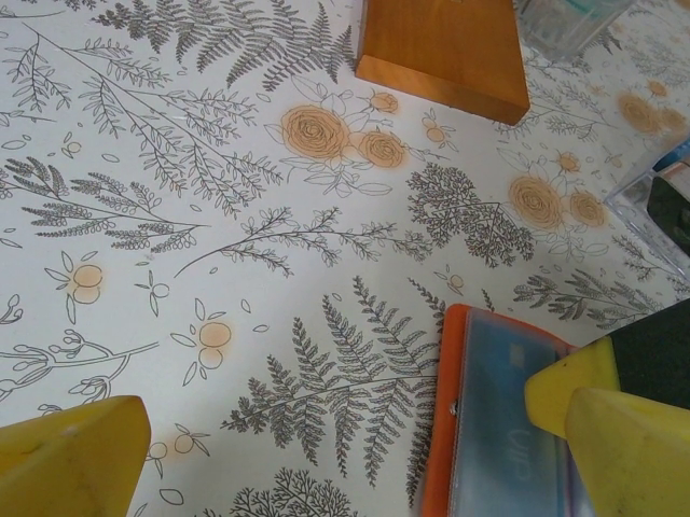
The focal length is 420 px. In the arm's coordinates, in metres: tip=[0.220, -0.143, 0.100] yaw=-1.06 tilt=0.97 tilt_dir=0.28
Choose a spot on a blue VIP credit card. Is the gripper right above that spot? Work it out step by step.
Blue VIP credit card: pixel (511, 465)
Going straight down, the gripper lands at: (287, 442)
Gap right in the picture ≈ 0.093 m
Gap up in the picture ≈ -0.010 m
Picture right, in the arm's axes = (cos(yaw), sin(yaw)) = (cos(-1.06), sin(-1.06)) = (0.489, -0.872)
Picture up, in the arm's axes = (-sin(yaw), cos(yaw)) = (0.872, 0.489)
Move = gap right * picture right + gap up * picture up = 0.093 * (0.489, -0.872) + (-0.010) * (0.872, 0.489) = (0.037, -0.086) m
Target = tip + move = (0.220, -0.143) + (0.037, -0.086) = (0.257, -0.229) m
Length of the move = sqrt(0.037^2 + (-0.086)^2) = 0.094 m
Lined up (within 0.02 m)? 0.094 >= 0.02, so no
